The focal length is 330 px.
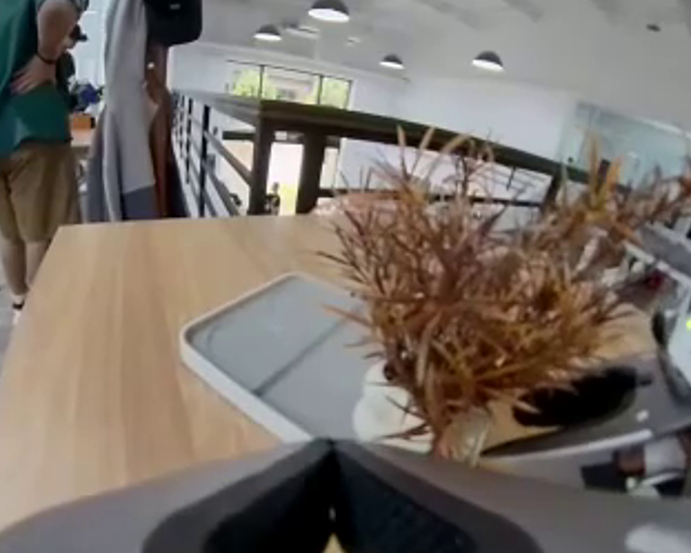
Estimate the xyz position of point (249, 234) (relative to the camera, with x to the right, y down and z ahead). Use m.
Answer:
(-0.198, -0.089, 0.676)

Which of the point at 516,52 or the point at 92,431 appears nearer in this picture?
the point at 92,431

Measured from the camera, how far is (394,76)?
6.254m

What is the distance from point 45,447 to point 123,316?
19.9 centimetres

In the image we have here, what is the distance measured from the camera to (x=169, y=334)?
0.371 m

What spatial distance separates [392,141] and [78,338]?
3.214 ft

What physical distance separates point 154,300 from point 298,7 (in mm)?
6992

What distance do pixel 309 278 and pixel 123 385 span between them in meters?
0.308

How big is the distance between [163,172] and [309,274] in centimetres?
67.2

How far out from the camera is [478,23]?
517.1cm

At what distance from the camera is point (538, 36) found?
15.814 feet

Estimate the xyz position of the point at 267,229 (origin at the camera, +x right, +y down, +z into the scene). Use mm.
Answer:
(-169, -103, 713)

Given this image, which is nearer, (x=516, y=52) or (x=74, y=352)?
(x=74, y=352)

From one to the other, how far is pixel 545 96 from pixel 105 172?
273.57 inches

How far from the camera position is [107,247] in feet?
1.685

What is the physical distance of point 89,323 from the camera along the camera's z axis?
0.348m

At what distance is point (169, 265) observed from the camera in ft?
1.665

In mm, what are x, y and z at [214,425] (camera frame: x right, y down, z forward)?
(-120, 140, 282)

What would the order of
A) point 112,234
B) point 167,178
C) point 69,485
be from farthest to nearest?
point 167,178, point 112,234, point 69,485

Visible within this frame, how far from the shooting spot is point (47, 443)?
210 millimetres

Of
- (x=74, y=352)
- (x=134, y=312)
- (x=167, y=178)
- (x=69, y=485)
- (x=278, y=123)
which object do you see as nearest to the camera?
(x=69, y=485)

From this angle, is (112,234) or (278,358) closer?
(278,358)

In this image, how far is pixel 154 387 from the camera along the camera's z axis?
0.299m
